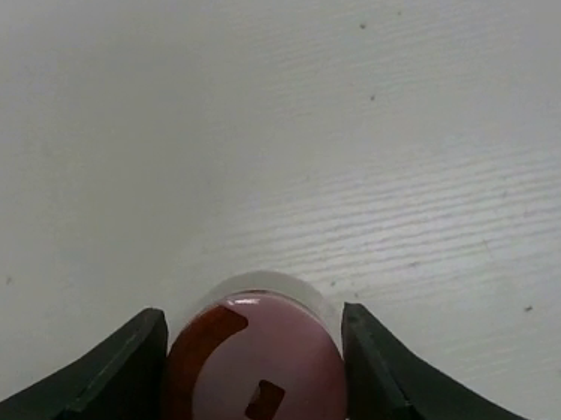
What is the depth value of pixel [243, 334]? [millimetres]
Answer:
131 millimetres
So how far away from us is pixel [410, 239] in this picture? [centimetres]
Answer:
24.5 centimetres
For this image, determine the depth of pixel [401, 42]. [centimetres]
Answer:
25.8 centimetres
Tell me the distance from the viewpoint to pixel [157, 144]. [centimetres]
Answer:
25.6 centimetres
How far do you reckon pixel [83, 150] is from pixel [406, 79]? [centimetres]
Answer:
14.3 centimetres
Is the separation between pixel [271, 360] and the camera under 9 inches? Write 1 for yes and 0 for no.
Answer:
1
